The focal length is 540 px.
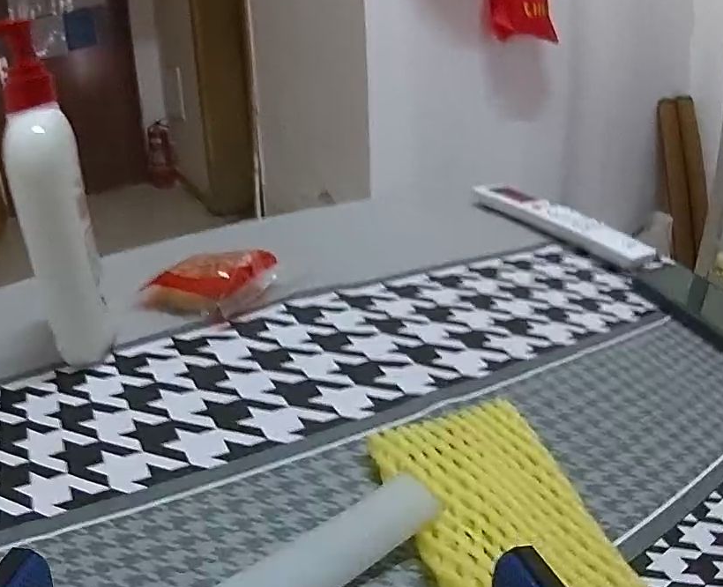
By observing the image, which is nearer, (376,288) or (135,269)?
(376,288)

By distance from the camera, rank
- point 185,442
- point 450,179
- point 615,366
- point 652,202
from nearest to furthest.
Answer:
point 185,442 < point 615,366 < point 450,179 < point 652,202

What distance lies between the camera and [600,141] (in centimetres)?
178.9

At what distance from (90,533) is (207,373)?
114 millimetres

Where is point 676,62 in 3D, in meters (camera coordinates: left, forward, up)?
(-1.344, 1.861, 1.020)

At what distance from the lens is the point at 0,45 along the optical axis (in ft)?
8.860

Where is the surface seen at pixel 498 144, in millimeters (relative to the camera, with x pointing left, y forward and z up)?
(-417, 1560, 452)

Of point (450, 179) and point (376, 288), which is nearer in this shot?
point (376, 288)

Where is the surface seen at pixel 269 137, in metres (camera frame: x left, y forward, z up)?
(0.323, 1.955, 0.591)

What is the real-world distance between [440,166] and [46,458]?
1.399m

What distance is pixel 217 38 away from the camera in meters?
2.418

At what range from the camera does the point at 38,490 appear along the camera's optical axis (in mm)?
194

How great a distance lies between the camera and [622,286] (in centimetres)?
39.0

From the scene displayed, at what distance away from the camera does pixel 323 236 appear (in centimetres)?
45.0

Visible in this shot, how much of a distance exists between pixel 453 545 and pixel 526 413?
0.099 metres

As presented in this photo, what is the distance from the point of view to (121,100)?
10.814 ft

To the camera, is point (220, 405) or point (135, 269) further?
point (135, 269)

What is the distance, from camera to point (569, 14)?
1.507 m

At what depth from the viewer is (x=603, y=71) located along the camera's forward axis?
1.674 metres

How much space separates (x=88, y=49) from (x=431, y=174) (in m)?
2.808

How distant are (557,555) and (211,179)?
2819mm

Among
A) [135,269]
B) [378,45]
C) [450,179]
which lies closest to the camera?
[135,269]

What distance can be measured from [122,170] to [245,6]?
6.799 feet
